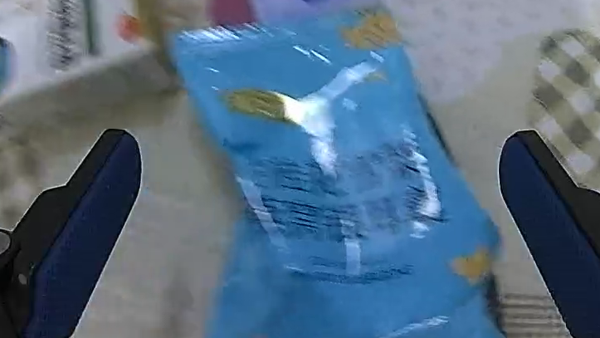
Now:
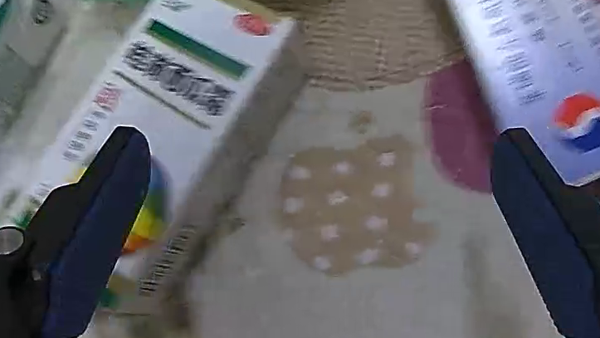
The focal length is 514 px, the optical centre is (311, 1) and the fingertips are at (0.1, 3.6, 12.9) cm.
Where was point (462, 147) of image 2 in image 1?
[231, 10]
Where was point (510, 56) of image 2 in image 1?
out of view
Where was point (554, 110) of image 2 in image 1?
out of view
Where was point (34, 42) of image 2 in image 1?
out of view
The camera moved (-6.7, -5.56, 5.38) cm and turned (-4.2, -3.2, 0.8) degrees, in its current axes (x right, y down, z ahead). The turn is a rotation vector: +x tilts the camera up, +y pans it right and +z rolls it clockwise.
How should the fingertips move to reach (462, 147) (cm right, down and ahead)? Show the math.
In image 1: (231, 10)
Lens distortion: significant, but it mostly cancels in the depth
Corrected for the turn = (231, 10) rotated by (4.2, 3.2, -0.8) degrees = (260, -27)
Shift in x = 260 - 462 = -202 px
Pixels from centre = 260 - 311 = -51 px
Depth = (focal length * move right - pixels from centre * move ahead) / shift = (514 * (-6.7) - (-51) * 5.38) / (-202) = (-3443.8 - (-274.38)) / (-202) = -3169.42 / (-202) = 15.7 cm
Right of the camera ~ 4.9 cm
Down from the camera ~ 4.7 cm
Offset = (right, down, depth) - fingertips = (4.9, 4.7, 15.7) - (0.1, 3.6, 12.9) = (4.8, 1.1, 2.8) cm
Would the fingertips close on that exact spot? no
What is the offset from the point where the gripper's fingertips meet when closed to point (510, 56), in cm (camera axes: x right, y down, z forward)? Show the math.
In image 1: out of view, so can't triangulate
Depth ~ 14.6 cm
Right of the camera ~ 6.0 cm
Down from the camera ~ 1.7 cm
Offset = (right, down, depth) - fingertips = (6.0, 1.7, 14.6) - (0.1, 3.6, 12.9) = (5.9, -1.9, 1.7) cm
Would the fingertips close on that exact spot? no
